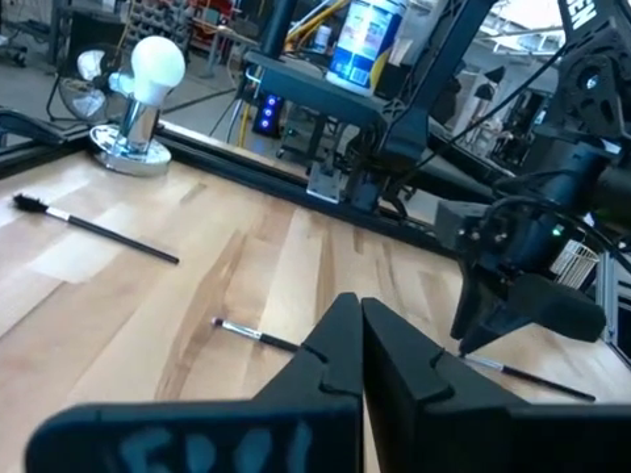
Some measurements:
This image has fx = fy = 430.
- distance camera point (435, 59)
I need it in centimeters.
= 52.2
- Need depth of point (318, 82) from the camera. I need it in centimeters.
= 88.6
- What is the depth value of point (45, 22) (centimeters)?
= 360.9
